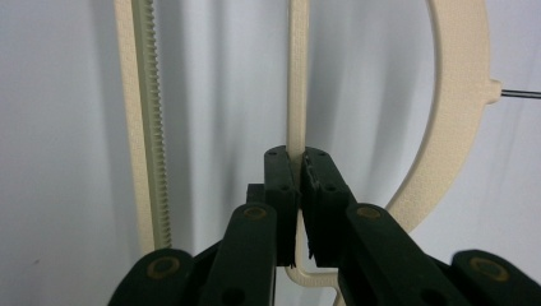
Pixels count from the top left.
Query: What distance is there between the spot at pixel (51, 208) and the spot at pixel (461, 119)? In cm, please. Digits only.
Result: 16.7
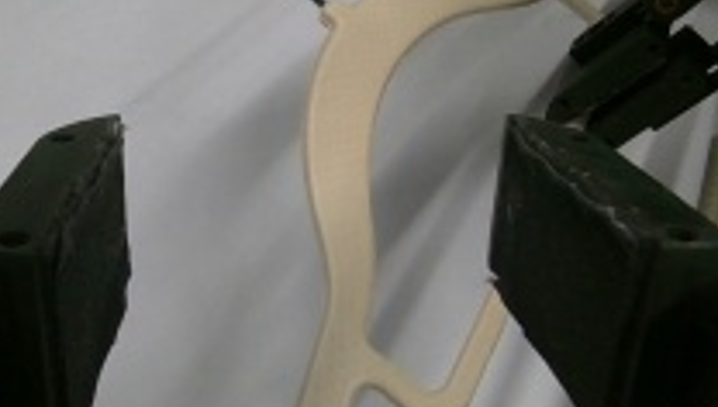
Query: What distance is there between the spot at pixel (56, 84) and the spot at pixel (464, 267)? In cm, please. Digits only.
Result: 13.8
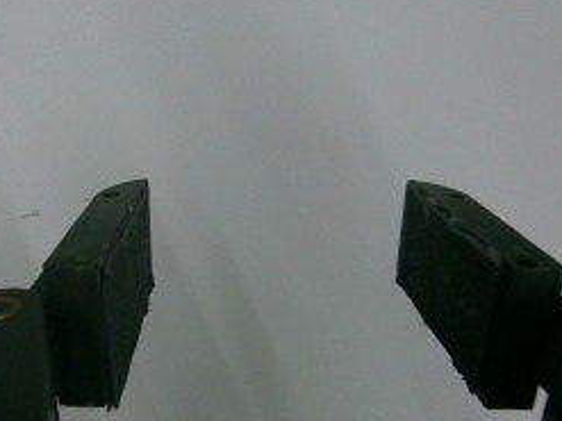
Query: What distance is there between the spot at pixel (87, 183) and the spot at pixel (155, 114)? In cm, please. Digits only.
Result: 3.4
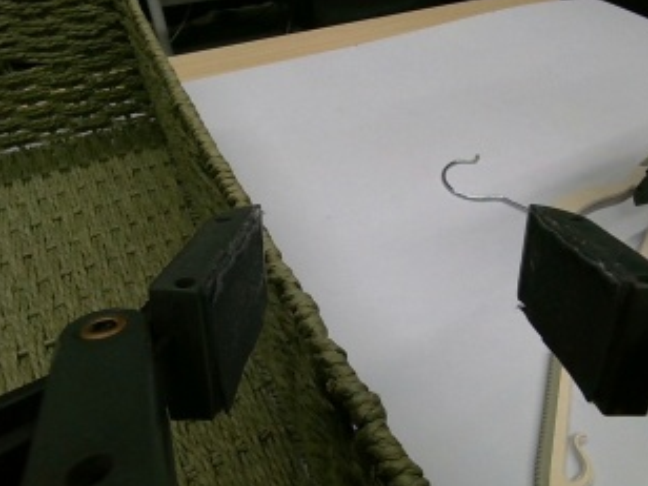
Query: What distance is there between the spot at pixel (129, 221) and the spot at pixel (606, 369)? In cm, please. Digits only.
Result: 29.6
